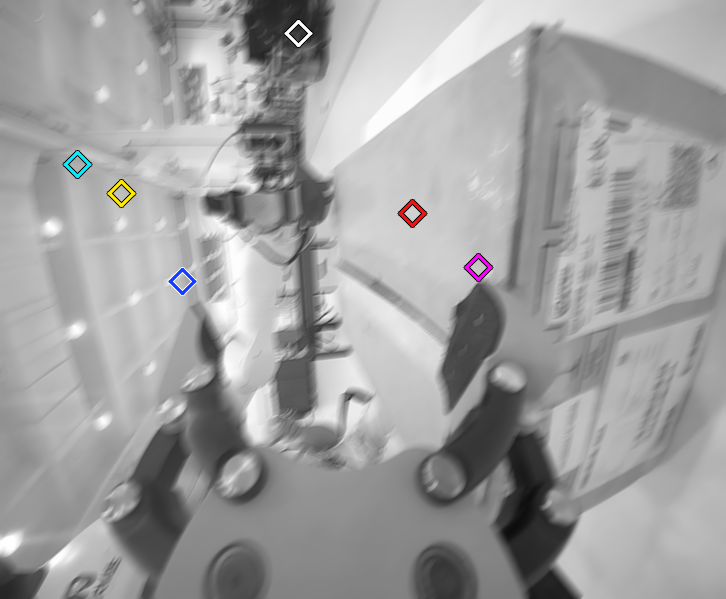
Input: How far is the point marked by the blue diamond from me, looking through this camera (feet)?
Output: approximately 20.2 ft
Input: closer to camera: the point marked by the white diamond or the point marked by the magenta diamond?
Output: the point marked by the magenta diamond
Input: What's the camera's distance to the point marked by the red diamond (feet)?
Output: approximately 0.5 ft
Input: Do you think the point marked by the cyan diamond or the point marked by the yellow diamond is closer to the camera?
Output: the point marked by the cyan diamond
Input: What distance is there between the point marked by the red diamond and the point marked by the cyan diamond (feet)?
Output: approximately 19.9 ft
